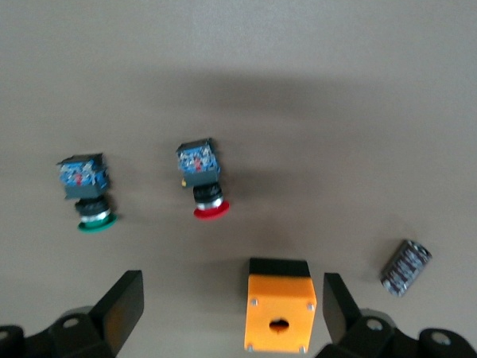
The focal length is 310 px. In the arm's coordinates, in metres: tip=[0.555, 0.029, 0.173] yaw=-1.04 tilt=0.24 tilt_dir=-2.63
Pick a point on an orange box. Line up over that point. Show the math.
Orange box: at (281, 297)
Where the gripper would land: (245, 167)
Error right in the picture: about 0.036 m
Error up in the picture: about -0.122 m
Picture right, in the arm's axes = (cos(yaw), sin(yaw)) = (cos(-1.04), sin(-1.04)) = (0.506, -0.862)
Picture up, in the arm's axes = (-sin(yaw), cos(yaw)) = (0.862, 0.506)
Move = error right * picture right + error up * picture up = 0.036 * (0.506, -0.862) + (-0.122) * (0.862, 0.506) = (-0.087, -0.093) m
New position = tip + move = (0.555, 0.029) + (-0.087, -0.093) = (0.468, -0.064) m
Distance to move = sqrt((-0.087)^2 + (-0.093)^2) = 0.127 m
Lined up to begin with (within 0.02 m)? 0.127 >= 0.02, so no
